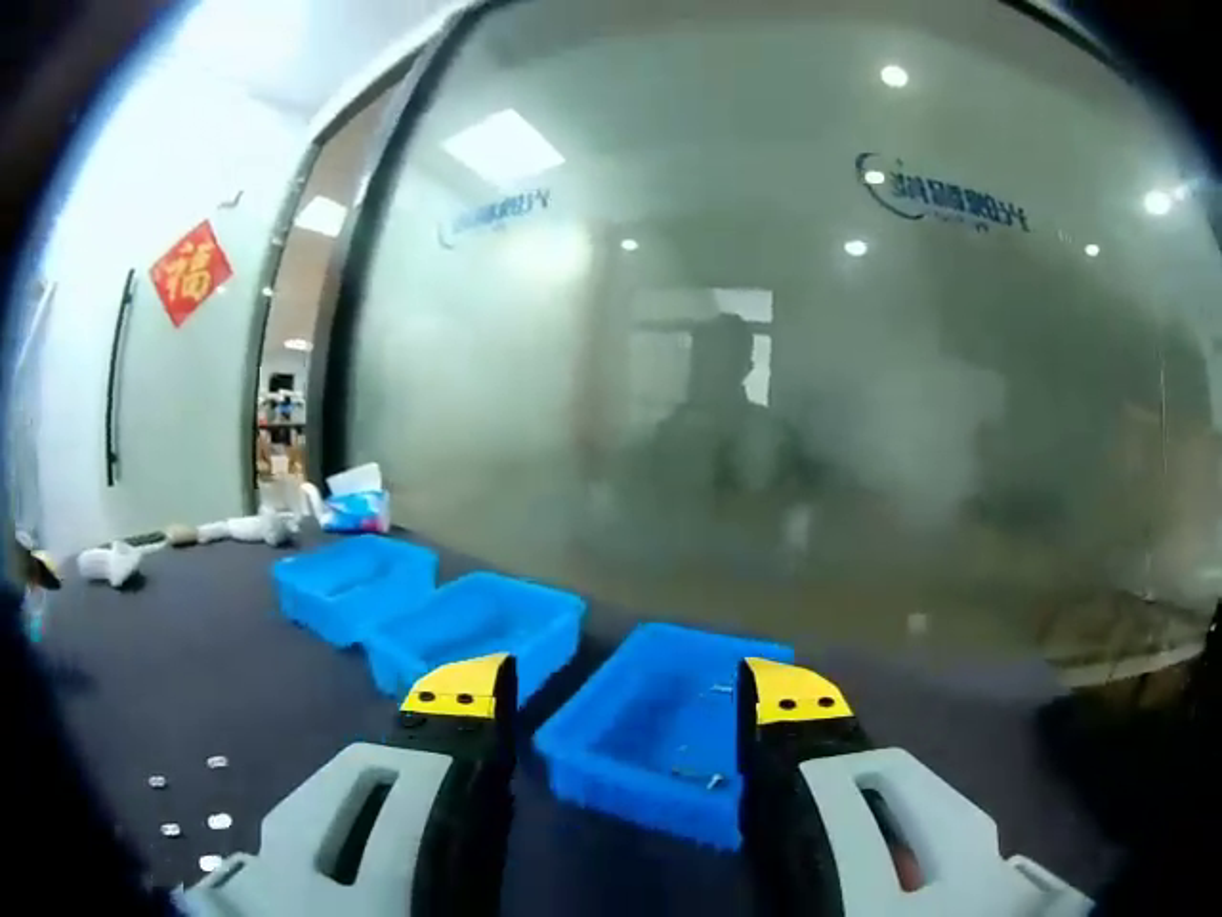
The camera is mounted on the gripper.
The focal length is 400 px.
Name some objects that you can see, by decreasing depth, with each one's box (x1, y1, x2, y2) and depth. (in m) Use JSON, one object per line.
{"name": "blue tissue pack", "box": [321, 489, 390, 533], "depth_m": 0.538}
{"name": "blue plastic bin", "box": [273, 535, 437, 648], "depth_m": 0.354}
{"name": "blue plastic bin", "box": [365, 571, 586, 707], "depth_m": 0.345}
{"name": "blue plastic bin", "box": [535, 623, 794, 850], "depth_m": 0.223}

